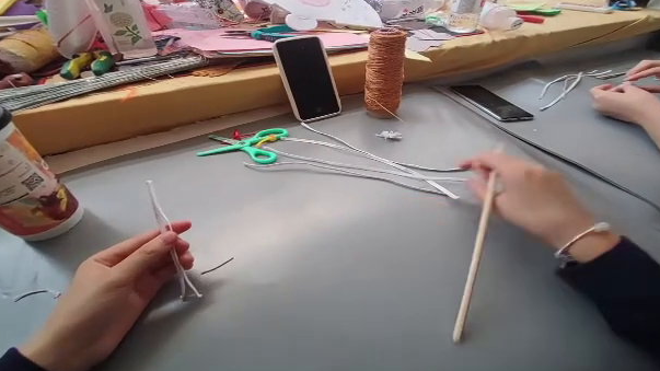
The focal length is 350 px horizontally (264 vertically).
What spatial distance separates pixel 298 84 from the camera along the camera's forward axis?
53.6 centimetres

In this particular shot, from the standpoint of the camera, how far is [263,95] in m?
0.55

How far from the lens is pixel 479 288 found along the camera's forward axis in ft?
0.89

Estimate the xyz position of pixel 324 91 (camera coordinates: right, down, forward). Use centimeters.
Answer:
(-0.9, -21.4, 56.4)

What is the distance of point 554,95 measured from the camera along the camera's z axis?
2.395 feet

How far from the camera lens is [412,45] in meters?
0.64

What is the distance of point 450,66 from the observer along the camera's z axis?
26.21 inches

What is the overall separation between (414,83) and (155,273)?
2.040ft

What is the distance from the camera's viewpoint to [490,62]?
727mm

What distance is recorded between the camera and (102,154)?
0.55m

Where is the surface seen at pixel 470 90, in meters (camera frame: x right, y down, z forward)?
(0.316, -0.283, 0.739)

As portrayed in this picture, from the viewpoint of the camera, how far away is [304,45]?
0.51m

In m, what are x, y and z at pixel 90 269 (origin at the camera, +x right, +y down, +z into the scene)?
(-0.187, 0.084, 0.287)
